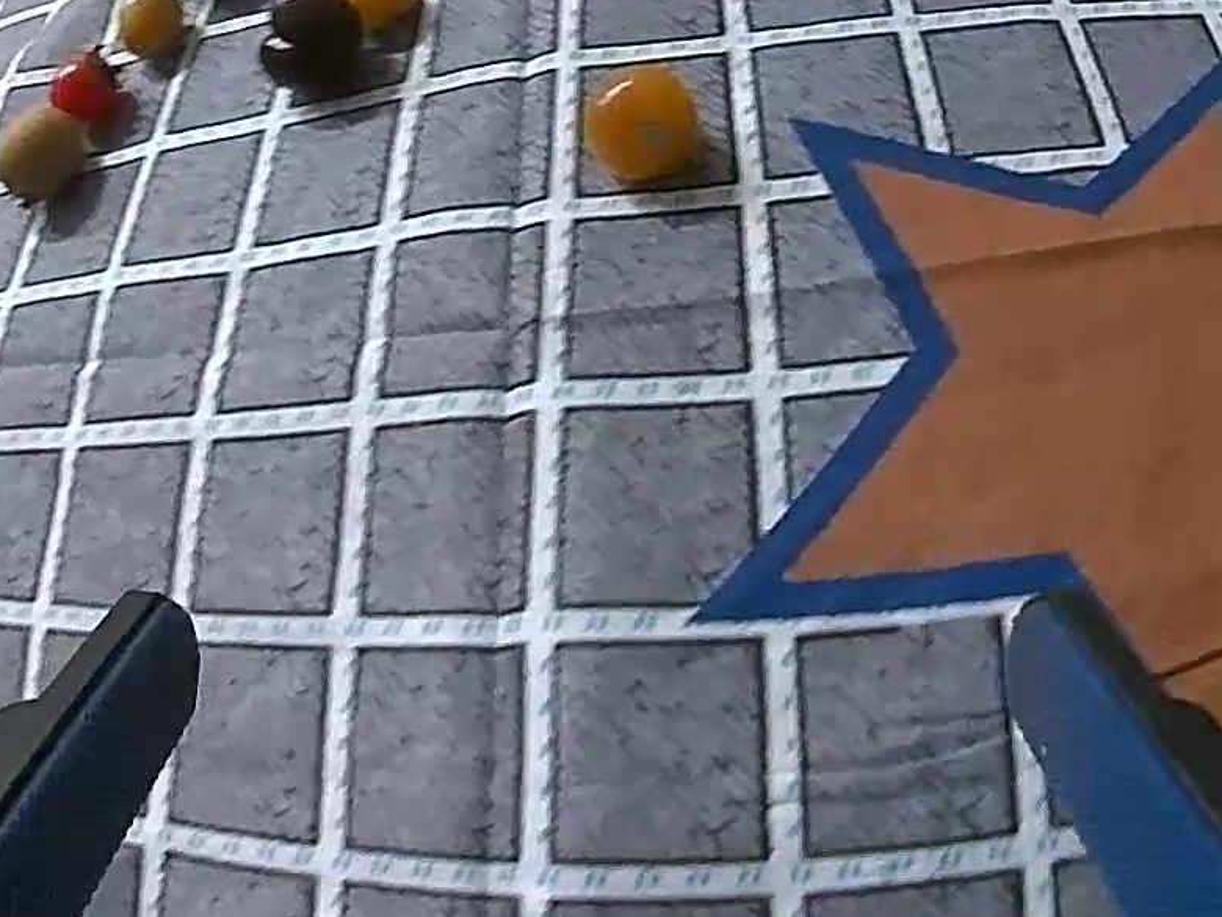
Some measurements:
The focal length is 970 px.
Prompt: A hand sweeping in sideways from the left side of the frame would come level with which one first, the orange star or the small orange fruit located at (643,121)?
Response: The small orange fruit

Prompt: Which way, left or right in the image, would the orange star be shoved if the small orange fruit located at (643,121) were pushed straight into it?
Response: Right

